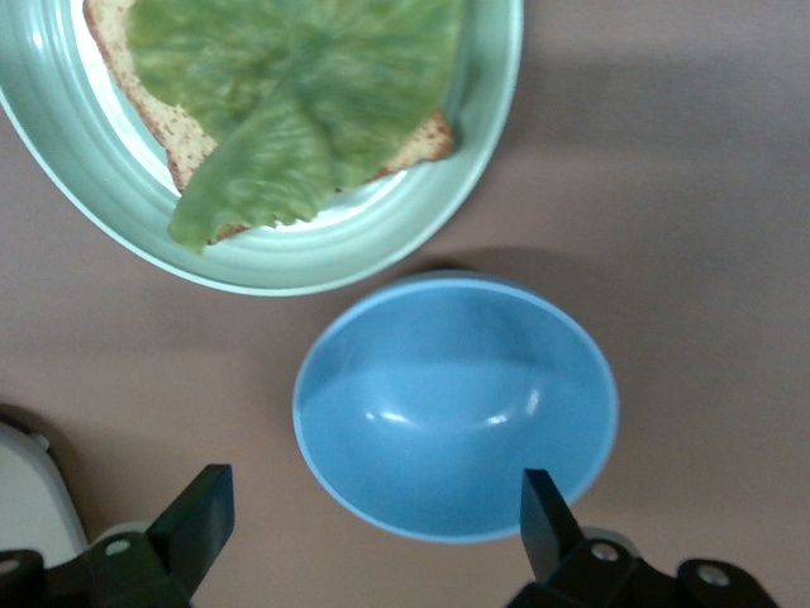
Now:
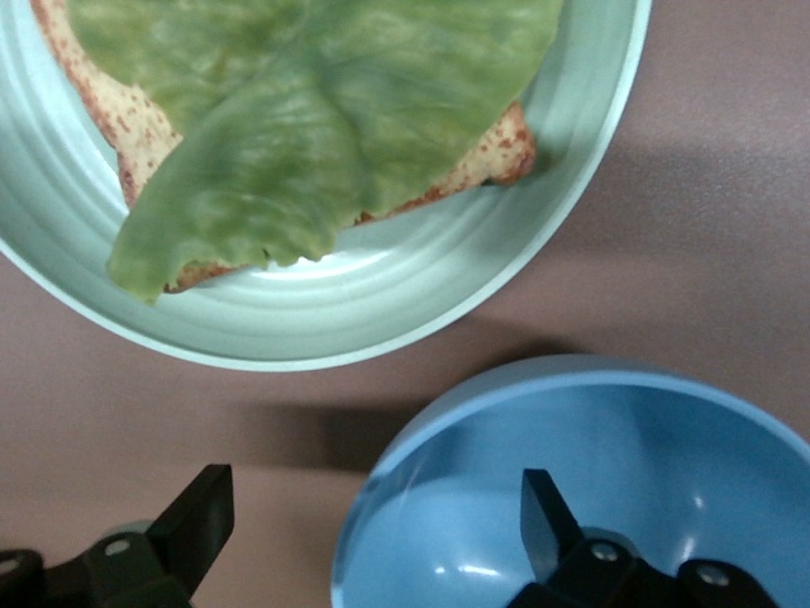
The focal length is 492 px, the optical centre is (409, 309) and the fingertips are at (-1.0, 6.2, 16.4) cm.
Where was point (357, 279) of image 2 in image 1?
[338, 229]
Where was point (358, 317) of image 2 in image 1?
[340, 256]
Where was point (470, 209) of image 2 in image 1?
[415, 176]
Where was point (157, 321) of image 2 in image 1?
[202, 264]
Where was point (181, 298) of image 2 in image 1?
[217, 247]
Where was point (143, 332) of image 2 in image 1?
[192, 272]
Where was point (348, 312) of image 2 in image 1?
[332, 252]
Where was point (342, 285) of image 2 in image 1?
[327, 233]
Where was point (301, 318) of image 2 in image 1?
[300, 258]
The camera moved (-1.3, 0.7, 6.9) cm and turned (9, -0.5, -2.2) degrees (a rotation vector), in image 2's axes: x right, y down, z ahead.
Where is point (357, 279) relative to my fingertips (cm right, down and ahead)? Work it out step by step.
Same point in image 1: (338, 229)
Lens distortion: small
Without the rotation = (338, 229) rotated by (-9, 0.5, 2.2) degrees = (345, 304)
Shift in y = 304 - 279 = 25 px
Pixels from centre = 304 - 309 = -5 px
Depth = (focal length * move down - pixels from centre * move ahead) / shift = (492 * 0.7 - (-5) * 6.9) / 25 = (344.4 - (-34.5)) / 25 = 378.9 / 25 = 15.2 cm
Right of the camera = (x - centre x) * depth / focal length = (357 - 409) * 15.2 / 492 = -1.6 cm
Down from the camera = (y - centre y) * depth / focal length = (279 - 309) * 15.2 / 492 = -0.9 cm
Offset = (right, down, depth) - fingertips = (-1.6, -0.9, 15.2) - (-1.0, 6.2, 16.4) = (-0.6, -7.1, -1.2) cm
Between the fingers? no
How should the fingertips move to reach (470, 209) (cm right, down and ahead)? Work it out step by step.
Same point in image 1: (415, 176)
Lens distortion: small
Without the rotation = (415, 176) rotated by (-9, 0.5, 2.2) degrees = (423, 257)
Shift in y = 257 - 209 = 48 px
Pixels from centre = 257 - 309 = -52 px
Depth = (focal length * move down - pixels from centre * move ahead) / shift = (492 * 0.7 - (-52) * 6.9) / 48 = (344.4 - (-358.8)) / 48 = 703.2 / 48 = 14.7 cm
Right of the camera = (x - centre x) * depth / focal length = (470 - 409) * 14.7 / 492 = 1.8 cm
Down from the camera = (y - centre y) * depth / focal length = (209 - 309) * 14.7 / 492 = -3.0 cm
Offset = (right, down, depth) - fingertips = (1.8, -3.0, 14.7) - (-1.0, 6.2, 16.4) = (2.8, -9.2, -1.7) cm
Between the fingers? no
